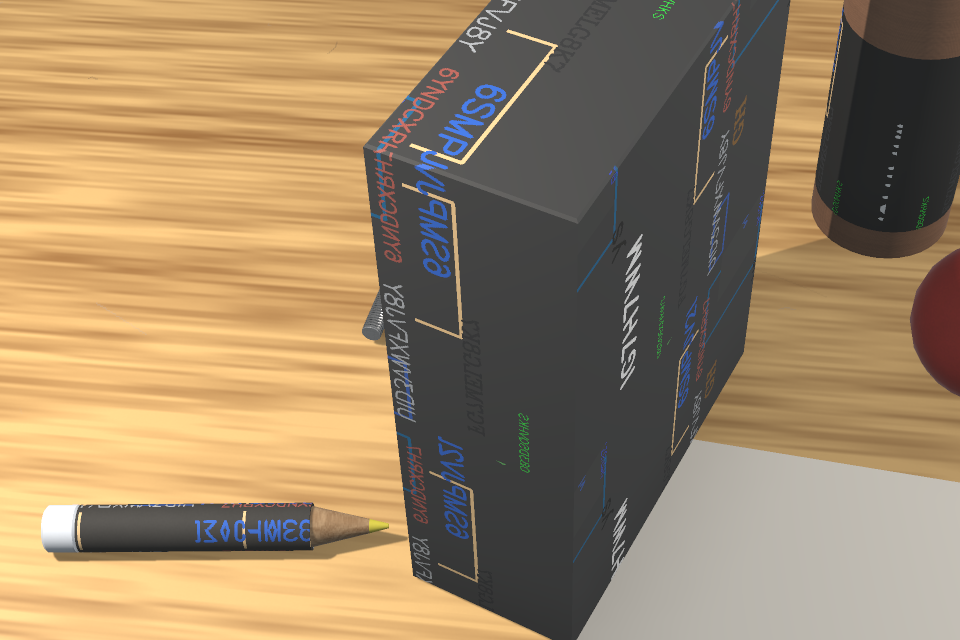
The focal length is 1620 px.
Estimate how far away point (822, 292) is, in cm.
64.7
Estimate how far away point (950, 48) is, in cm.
57.9
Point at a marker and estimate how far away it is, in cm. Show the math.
Pixel: (197, 527)
Endpoints: (41, 528), (388, 525)
Apparent size = sqrt((388 - 41)^2 + (528 - 525)^2) = 347 px
True size: about 12.0 cm
Distance from the camera = focal length * true size / apparent size = 1620 * 12.0 / 347 = 56.0 cm
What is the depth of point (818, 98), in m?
0.72
